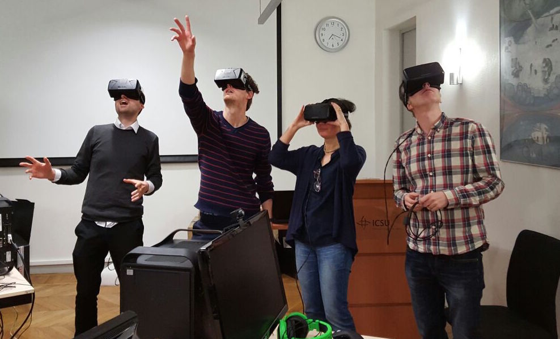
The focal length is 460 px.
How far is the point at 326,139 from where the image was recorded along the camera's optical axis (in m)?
2.20

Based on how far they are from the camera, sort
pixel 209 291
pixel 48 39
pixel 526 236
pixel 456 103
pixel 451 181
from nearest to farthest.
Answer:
1. pixel 209 291
2. pixel 451 181
3. pixel 526 236
4. pixel 456 103
5. pixel 48 39

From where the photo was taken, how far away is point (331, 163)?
6.91 ft

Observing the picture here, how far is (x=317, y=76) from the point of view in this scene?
4.86m

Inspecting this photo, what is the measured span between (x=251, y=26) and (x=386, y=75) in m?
1.47

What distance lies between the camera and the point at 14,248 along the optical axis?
7.02ft

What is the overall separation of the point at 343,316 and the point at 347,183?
59 cm

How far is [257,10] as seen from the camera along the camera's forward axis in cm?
473

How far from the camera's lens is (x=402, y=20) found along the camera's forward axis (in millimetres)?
4262

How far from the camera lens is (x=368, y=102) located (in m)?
4.95

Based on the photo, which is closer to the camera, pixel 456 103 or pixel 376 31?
pixel 456 103

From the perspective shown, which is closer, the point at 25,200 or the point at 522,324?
the point at 522,324

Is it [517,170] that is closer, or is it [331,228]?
[331,228]

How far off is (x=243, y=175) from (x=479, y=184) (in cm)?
100

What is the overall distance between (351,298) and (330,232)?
2.97ft

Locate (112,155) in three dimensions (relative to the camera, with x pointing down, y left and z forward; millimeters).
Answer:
(-77, 951, 2607)

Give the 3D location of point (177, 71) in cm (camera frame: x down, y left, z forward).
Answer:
(-99, 103, 462)

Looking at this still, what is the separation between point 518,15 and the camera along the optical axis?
8.59 ft

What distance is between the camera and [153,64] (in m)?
4.58

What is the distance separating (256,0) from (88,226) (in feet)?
10.1

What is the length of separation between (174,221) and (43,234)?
127cm

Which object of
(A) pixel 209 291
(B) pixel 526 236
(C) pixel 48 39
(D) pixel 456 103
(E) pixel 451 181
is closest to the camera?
(A) pixel 209 291

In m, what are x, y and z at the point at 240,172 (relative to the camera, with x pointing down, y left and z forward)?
(0.01, 0.18, 2.10)
